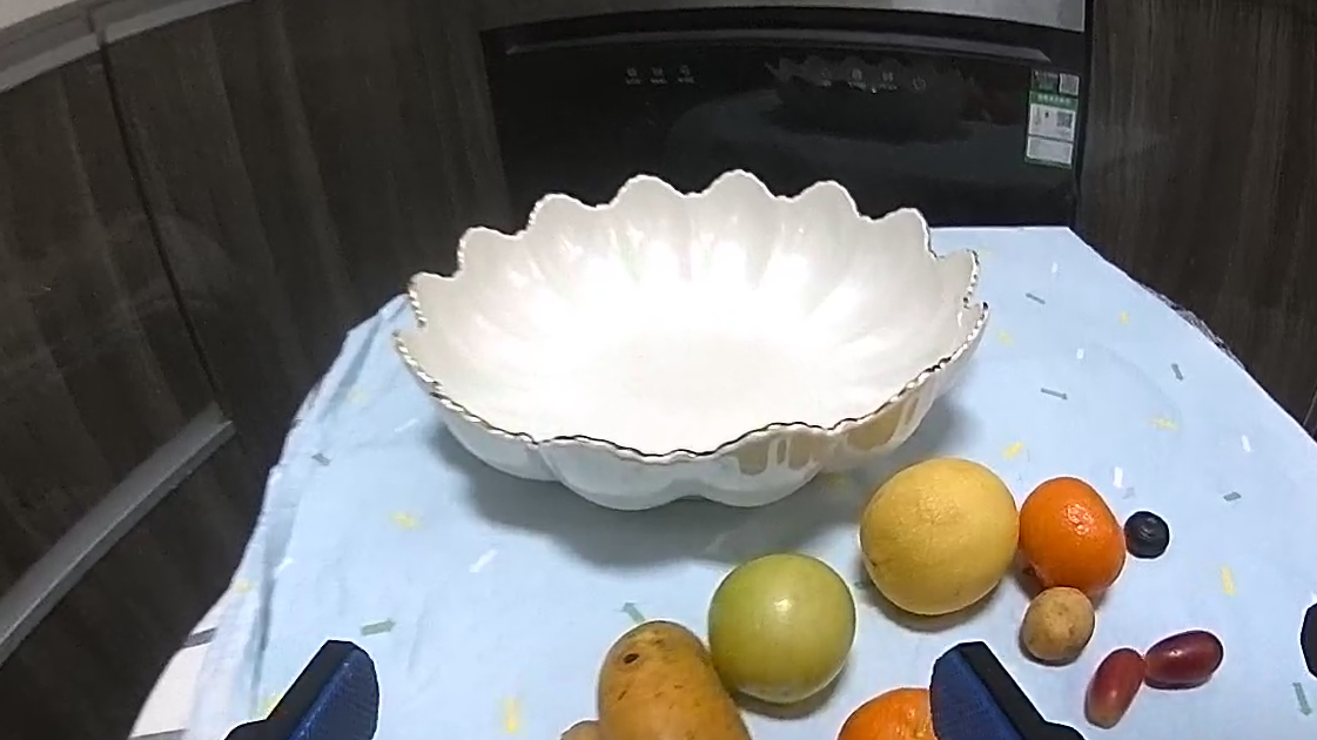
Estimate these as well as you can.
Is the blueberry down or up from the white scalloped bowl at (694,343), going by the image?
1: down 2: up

1: down

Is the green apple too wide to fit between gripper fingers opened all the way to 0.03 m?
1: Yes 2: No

1: Yes

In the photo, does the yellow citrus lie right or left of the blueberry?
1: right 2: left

2: left

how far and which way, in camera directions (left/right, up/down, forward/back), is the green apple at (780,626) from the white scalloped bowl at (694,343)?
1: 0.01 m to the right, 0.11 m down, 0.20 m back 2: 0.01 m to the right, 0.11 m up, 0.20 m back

1: 0.01 m to the right, 0.11 m down, 0.20 m back

